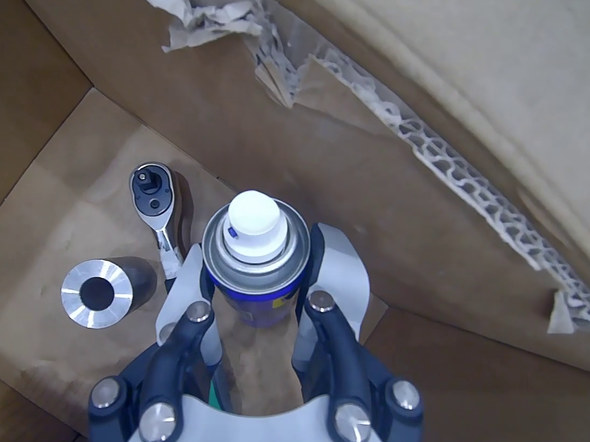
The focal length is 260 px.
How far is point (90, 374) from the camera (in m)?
0.184
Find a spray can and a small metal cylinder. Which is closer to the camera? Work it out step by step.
Spray can: pixel (257, 242), depth ≈ 8.8 cm
Small metal cylinder: pixel (101, 292), depth ≈ 14.3 cm
Depths: 8.8 < 14.3
Closer: spray can
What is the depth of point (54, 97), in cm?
16.5
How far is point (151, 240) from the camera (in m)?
0.192
